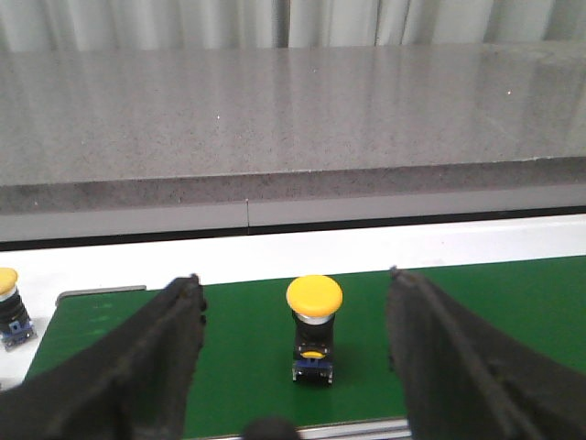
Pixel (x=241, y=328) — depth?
Its depth is about 37.6 cm.

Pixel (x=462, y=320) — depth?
Its depth is about 8.8 cm.

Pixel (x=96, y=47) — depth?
Its depth is about 104.5 cm.

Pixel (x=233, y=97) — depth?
Its depth is about 78.3 cm.

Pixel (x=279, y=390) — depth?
Its depth is about 32.6 cm.

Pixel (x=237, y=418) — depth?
Its depth is about 30.9 cm.

